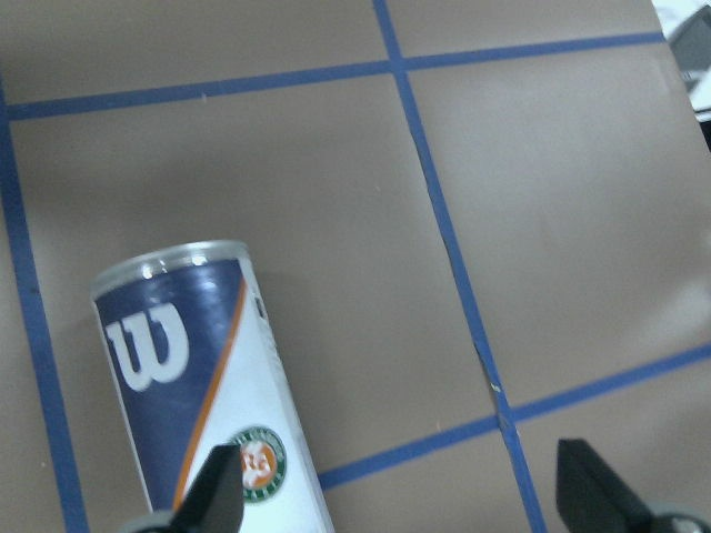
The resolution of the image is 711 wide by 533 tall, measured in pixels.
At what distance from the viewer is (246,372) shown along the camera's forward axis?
0.712ft

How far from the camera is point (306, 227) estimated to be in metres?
0.312

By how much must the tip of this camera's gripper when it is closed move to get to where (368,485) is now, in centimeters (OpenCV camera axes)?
(-0.6, 6.5, 13.1)

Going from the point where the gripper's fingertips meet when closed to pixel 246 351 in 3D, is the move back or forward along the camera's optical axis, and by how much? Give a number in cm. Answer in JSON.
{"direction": "forward", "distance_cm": 6.0}

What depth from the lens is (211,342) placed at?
0.699 ft

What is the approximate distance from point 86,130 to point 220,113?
0.075m

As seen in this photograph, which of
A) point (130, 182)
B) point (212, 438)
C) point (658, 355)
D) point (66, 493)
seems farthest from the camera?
point (658, 355)

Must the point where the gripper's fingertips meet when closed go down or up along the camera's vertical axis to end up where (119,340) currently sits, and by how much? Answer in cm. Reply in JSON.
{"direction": "up", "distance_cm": 2.8}

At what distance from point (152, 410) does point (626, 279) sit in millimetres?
317

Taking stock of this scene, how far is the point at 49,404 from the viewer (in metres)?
0.260

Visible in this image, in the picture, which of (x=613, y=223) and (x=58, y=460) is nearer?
(x=58, y=460)

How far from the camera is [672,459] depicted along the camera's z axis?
13.57 inches

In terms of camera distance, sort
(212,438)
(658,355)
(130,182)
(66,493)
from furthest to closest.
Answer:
(658,355) > (130,182) > (66,493) > (212,438)

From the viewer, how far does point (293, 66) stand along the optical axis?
33.1 cm

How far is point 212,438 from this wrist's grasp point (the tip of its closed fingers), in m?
0.084

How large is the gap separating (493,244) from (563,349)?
0.083m

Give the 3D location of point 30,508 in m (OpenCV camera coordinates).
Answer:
(-0.159, 0.117, 0.250)

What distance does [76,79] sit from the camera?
0.294m

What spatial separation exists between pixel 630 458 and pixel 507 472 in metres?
0.091

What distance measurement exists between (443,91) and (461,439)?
0.229 metres

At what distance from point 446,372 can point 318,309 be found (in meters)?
0.088

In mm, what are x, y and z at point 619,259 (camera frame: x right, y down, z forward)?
(186, -7, 365)

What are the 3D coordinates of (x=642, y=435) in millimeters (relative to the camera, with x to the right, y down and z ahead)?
(190, 112, 342)

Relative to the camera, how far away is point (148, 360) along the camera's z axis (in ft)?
0.689

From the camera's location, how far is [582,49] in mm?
395

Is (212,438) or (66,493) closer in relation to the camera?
(212,438)

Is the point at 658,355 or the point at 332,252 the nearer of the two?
the point at 332,252
